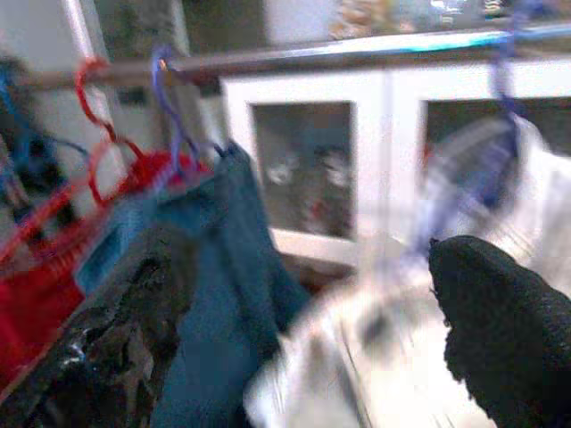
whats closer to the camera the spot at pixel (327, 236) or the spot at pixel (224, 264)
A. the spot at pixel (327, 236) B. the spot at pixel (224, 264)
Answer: B. the spot at pixel (224, 264)
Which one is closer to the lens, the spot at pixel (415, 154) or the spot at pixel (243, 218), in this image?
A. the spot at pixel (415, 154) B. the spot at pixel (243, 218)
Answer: B. the spot at pixel (243, 218)
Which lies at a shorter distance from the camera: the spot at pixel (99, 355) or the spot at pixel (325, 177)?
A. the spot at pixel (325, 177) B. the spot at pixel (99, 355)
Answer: B. the spot at pixel (99, 355)
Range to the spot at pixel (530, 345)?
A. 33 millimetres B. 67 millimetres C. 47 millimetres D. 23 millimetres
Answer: B. 67 millimetres
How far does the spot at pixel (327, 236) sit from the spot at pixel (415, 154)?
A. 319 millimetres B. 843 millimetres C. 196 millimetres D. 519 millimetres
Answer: A. 319 millimetres
